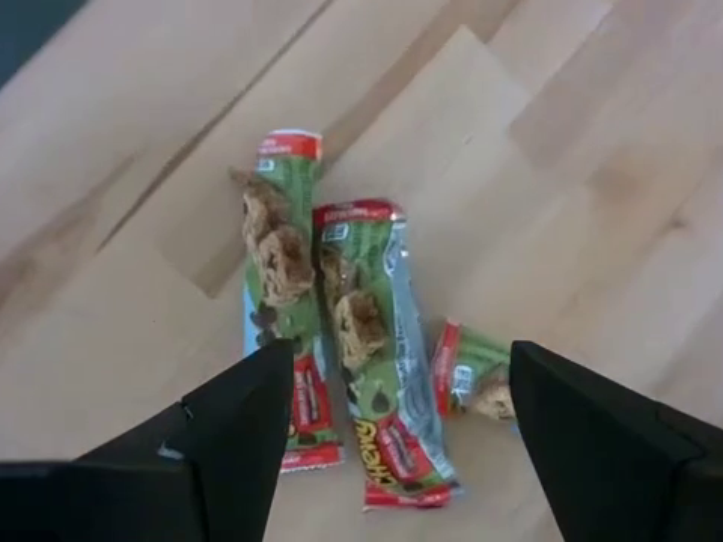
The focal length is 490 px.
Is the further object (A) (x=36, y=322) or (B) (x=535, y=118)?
(B) (x=535, y=118)

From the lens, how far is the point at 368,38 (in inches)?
7.82

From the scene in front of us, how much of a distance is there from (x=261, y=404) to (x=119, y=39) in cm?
16.6

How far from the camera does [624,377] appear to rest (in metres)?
0.229

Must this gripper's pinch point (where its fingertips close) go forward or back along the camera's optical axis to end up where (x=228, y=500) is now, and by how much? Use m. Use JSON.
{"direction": "back", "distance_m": 0.042}

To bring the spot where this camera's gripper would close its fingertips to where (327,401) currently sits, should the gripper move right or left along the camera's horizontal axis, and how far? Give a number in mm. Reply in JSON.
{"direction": "left", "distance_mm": 23}

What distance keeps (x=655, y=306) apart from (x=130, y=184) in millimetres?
237

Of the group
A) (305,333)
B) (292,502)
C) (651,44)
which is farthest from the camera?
(651,44)

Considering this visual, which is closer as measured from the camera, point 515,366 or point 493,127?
point 515,366

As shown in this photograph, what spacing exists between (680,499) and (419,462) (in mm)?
142

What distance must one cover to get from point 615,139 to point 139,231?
20.8 centimetres

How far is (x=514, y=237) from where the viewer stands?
21.5cm

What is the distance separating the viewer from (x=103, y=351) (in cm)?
18.6

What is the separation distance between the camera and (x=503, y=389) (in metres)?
0.193

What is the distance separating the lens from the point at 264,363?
0.297 ft

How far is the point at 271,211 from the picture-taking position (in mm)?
170

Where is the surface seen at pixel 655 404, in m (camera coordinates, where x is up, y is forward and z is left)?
(-0.020, 0.074, -0.045)

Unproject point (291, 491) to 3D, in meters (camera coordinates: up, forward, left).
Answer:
(-0.092, 0.202, 0.029)

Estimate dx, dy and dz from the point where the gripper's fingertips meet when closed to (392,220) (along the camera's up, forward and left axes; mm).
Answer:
(39, 72, -2)

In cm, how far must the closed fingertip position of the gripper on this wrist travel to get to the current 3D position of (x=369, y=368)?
7.7

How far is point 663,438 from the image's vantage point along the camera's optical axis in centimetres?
6.3

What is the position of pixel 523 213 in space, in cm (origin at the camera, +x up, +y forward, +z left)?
(2.5, 21.5, -7.1)

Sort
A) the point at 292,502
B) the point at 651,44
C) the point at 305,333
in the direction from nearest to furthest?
1. the point at 305,333
2. the point at 292,502
3. the point at 651,44

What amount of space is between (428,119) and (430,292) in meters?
0.073

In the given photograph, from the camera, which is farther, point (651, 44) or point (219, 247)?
point (651, 44)

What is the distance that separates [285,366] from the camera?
9.4 centimetres

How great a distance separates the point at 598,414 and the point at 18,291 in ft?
0.641
